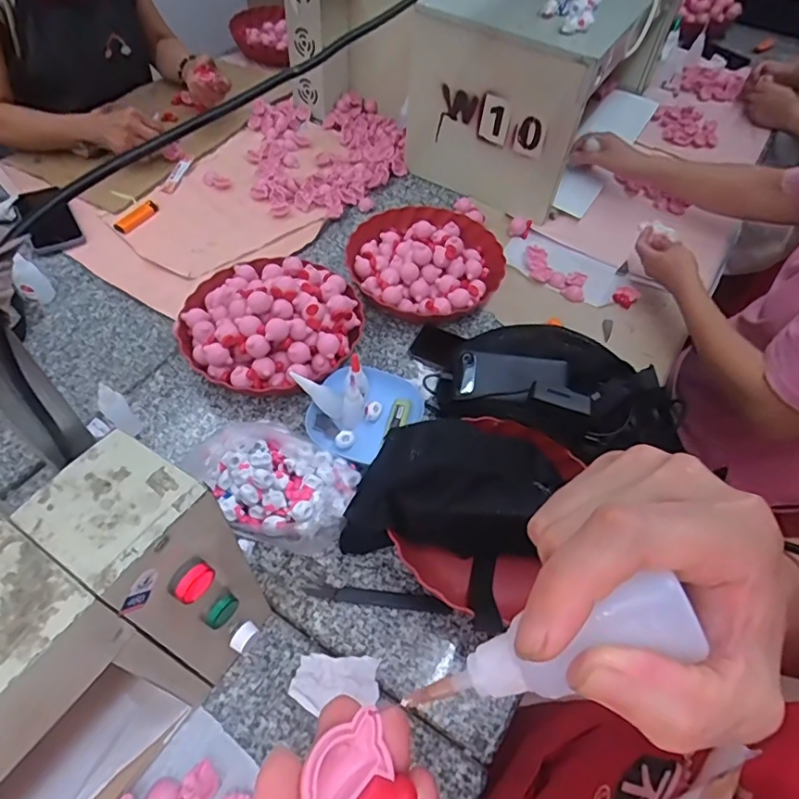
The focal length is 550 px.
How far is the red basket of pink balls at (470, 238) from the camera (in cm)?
85.2
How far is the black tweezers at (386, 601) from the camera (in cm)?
58.7
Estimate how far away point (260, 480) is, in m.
0.61
